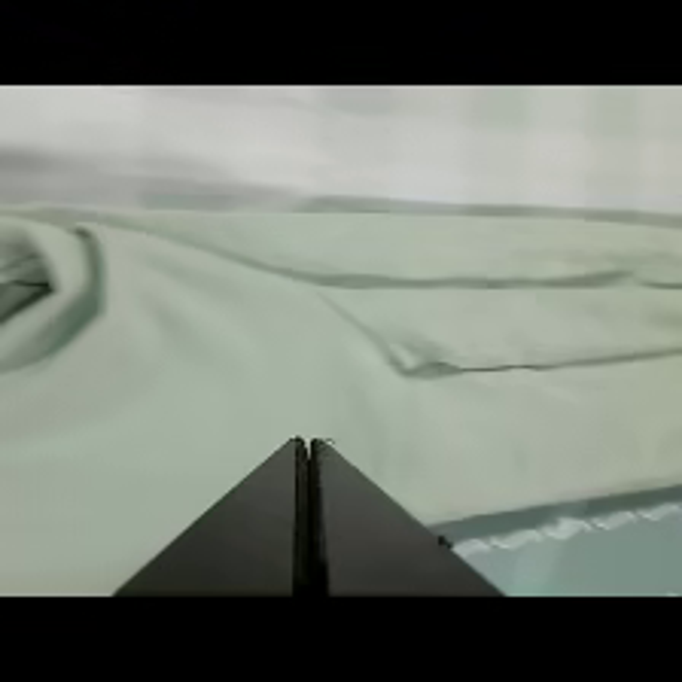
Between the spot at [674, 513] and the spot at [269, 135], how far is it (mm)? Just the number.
318

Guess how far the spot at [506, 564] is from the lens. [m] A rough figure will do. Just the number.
0.38

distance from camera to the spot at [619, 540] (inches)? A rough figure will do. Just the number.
16

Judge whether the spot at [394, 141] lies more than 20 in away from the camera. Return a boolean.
false

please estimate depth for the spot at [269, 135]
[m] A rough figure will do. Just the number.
0.32

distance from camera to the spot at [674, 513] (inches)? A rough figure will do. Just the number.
17

